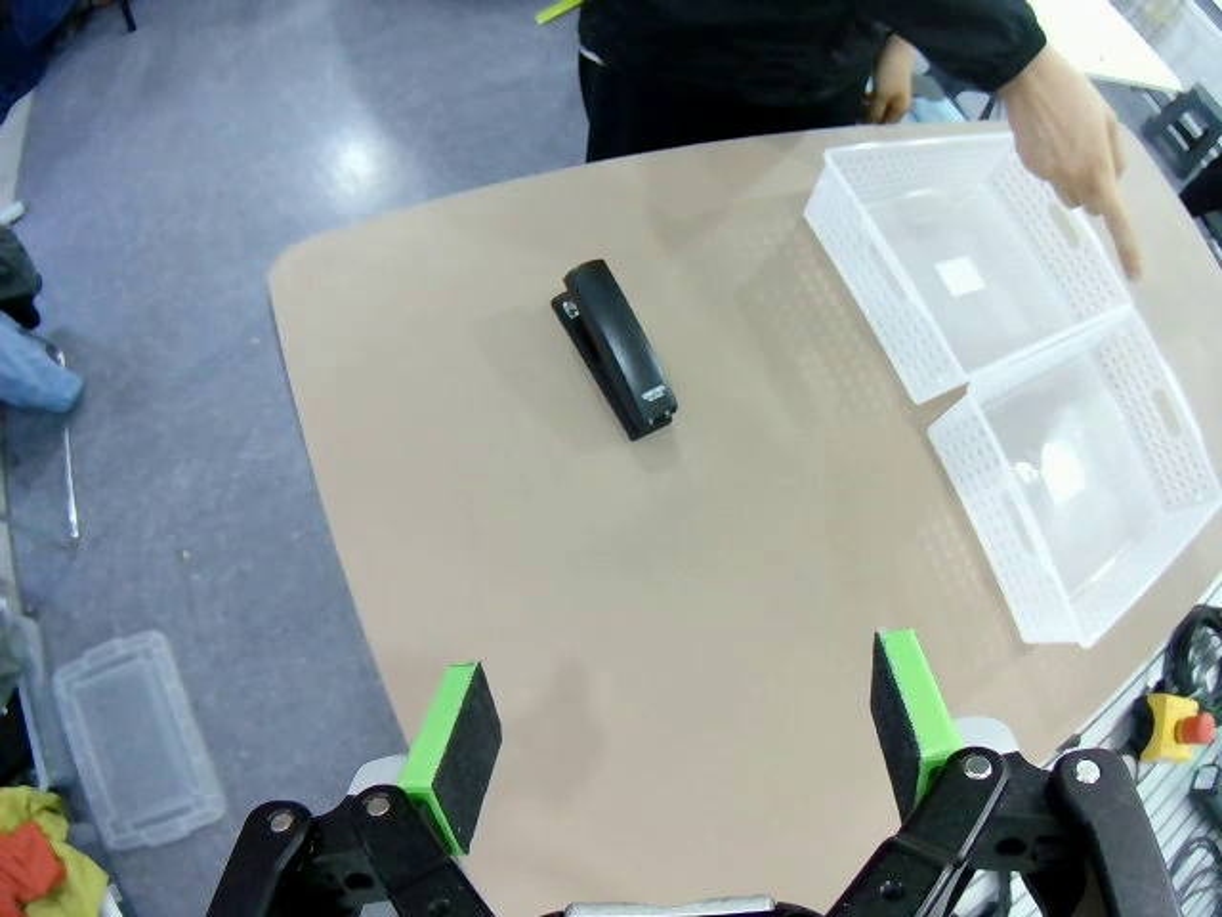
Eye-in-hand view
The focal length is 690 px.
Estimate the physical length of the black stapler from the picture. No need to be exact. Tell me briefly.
12 cm end to end.
